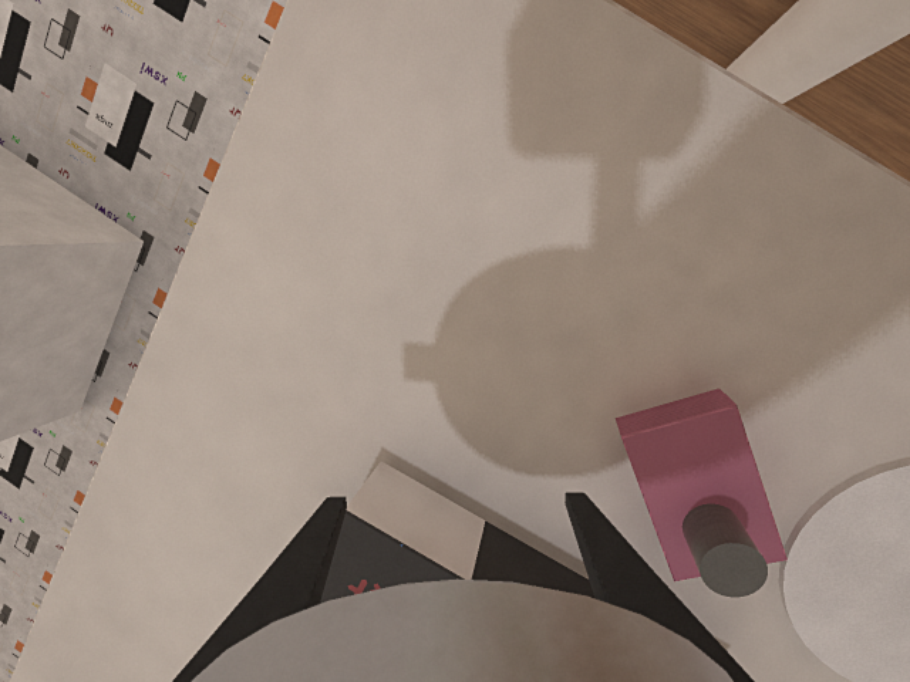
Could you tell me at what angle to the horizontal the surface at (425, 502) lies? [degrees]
90 deg

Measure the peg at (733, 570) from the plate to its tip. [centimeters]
2.2 centimetres

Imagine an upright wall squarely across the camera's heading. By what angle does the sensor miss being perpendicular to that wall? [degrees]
17 deg

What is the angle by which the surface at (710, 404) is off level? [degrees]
89 deg

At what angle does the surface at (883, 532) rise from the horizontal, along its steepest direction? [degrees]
0 deg

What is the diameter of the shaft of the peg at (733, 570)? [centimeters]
1.9 centimetres

